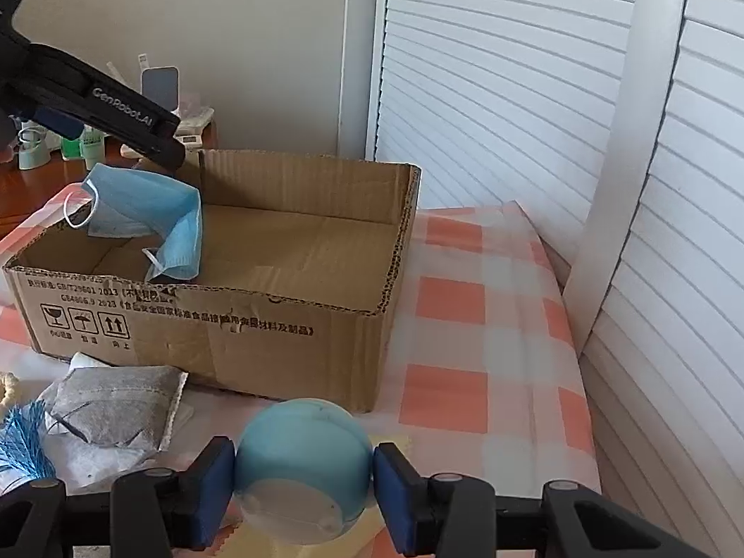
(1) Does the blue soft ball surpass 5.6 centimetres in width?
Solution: nope
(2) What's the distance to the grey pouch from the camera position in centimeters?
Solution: 29.6
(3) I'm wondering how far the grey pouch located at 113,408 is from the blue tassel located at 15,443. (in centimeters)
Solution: 7.3
